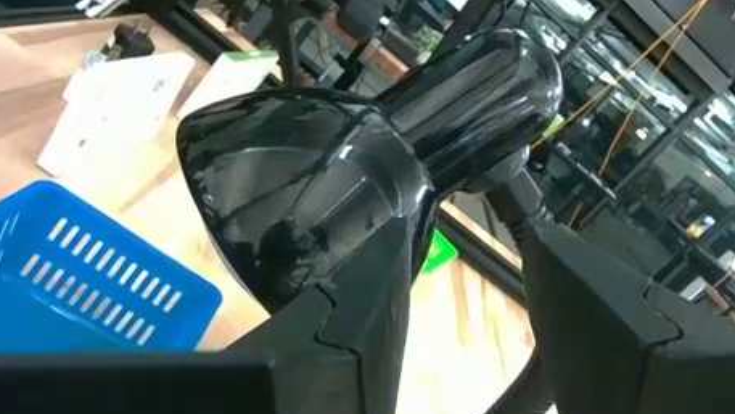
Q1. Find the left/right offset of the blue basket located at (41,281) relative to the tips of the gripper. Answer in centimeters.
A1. left 21.9 centimeters

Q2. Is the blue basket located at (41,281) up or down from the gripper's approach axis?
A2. down

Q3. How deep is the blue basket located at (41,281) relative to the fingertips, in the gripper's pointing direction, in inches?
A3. about 5.5 inches

